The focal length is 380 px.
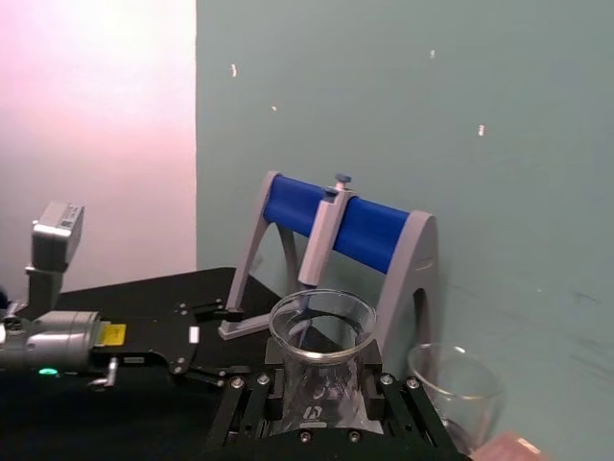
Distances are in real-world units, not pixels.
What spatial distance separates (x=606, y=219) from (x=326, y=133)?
0.40m

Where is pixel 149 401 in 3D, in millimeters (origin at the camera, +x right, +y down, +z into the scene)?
(-193, 213, 467)

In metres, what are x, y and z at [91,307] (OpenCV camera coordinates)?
(-0.385, 0.139, 0.678)

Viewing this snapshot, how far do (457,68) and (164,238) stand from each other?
35.07 inches

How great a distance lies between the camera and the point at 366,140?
0.55 m

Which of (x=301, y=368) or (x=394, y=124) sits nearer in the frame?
(x=301, y=368)

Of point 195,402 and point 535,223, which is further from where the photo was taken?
point 195,402

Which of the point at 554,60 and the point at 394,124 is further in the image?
the point at 394,124

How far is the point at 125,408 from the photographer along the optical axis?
453 millimetres

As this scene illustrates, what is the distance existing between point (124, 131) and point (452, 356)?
895mm

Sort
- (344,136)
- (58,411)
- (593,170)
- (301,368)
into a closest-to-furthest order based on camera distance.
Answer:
(301,368) → (593,170) → (58,411) → (344,136)

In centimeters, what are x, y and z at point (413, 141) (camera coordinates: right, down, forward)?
(13.9, -11.5, 48.5)

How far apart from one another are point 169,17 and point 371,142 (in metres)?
0.70

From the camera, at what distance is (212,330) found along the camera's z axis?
63.1 cm

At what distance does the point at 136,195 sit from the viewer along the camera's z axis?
3.285ft

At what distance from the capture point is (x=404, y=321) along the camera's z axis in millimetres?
532

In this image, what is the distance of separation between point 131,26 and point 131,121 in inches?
8.60

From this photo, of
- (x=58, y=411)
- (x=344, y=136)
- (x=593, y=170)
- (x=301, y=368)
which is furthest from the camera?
(x=344, y=136)

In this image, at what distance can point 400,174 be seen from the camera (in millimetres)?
507

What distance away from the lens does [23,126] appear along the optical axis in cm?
83.1

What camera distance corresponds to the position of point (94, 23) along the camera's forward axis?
84.6 centimetres

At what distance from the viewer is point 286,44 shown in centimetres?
67.8

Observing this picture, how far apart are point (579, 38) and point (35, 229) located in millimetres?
470
